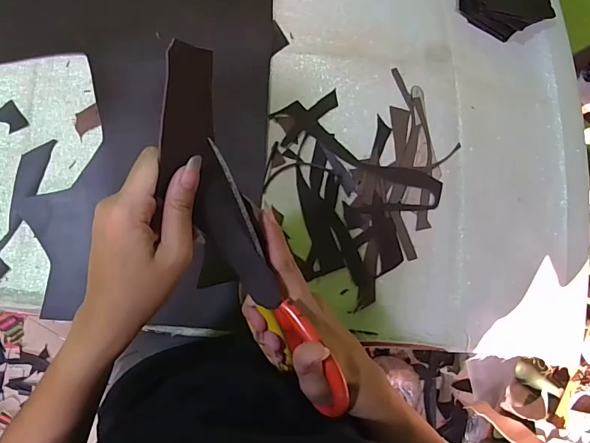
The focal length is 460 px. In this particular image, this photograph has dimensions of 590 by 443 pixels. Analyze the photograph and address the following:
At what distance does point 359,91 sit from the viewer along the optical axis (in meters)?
0.544

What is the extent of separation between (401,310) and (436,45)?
342mm

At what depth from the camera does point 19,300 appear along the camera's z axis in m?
0.448

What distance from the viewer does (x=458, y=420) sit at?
1.270 meters

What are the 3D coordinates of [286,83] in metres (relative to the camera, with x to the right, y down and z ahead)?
(-0.004, -0.159, 0.525)

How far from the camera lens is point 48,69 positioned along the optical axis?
1.561ft

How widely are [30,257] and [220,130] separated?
0.259 meters

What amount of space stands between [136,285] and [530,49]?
0.646 metres

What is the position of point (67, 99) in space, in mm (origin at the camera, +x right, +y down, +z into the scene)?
(-255, -148, 477)

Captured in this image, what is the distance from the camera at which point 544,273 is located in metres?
0.568

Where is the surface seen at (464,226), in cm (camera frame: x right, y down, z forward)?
(21.6, 0.3, 55.5)

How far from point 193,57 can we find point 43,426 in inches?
10.31

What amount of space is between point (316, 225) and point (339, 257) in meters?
0.044

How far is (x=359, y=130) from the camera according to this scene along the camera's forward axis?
0.538 m

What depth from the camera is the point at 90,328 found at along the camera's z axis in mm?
256

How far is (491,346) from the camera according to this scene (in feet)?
1.832

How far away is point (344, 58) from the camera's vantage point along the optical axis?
0.547 metres

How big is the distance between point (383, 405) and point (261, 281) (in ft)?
0.471
